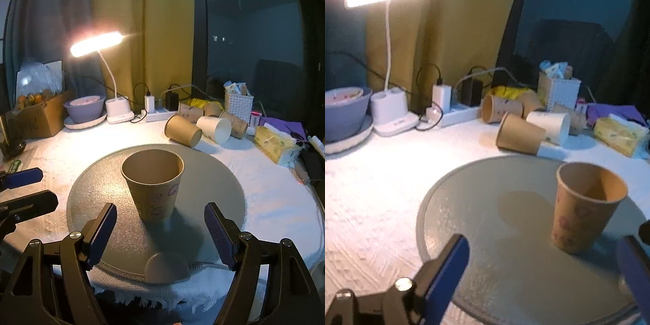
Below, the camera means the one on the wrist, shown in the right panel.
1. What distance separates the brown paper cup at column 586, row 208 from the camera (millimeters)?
186 mm.
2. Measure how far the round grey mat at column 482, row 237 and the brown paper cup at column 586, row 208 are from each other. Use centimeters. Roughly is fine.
12 cm.
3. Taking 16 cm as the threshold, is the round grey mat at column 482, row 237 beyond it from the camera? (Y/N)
Y.
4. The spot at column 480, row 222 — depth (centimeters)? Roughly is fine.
27 cm.
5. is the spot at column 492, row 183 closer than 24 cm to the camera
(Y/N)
N.
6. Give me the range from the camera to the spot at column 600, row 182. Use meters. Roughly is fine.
0.23 m.
